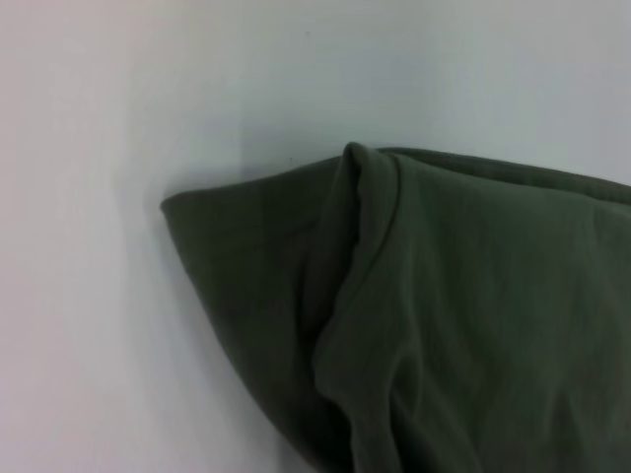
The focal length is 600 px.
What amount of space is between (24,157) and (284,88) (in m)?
0.09

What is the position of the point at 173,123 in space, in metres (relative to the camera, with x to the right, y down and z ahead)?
(-0.039, -0.034, 0.175)

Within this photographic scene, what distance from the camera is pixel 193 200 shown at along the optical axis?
17.4 cm

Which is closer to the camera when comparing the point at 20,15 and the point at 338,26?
the point at 20,15

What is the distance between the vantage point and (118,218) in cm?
16.2

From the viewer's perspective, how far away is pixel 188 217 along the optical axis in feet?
0.57

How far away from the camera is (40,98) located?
6.12 inches

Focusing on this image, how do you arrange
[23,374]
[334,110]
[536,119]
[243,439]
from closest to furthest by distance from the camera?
[23,374], [243,439], [334,110], [536,119]

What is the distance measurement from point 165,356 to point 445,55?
166 millimetres

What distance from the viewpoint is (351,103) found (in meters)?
0.21

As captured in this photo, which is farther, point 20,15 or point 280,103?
point 280,103

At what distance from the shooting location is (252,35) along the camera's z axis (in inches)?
7.69

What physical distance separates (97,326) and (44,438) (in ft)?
0.09

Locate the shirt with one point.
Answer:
[473, 326]

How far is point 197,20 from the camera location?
0.18 metres

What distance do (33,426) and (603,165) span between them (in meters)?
0.28

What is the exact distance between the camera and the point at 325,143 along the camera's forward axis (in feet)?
0.68

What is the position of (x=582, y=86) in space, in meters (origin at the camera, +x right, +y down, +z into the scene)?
(0.139, -0.078, 0.308)
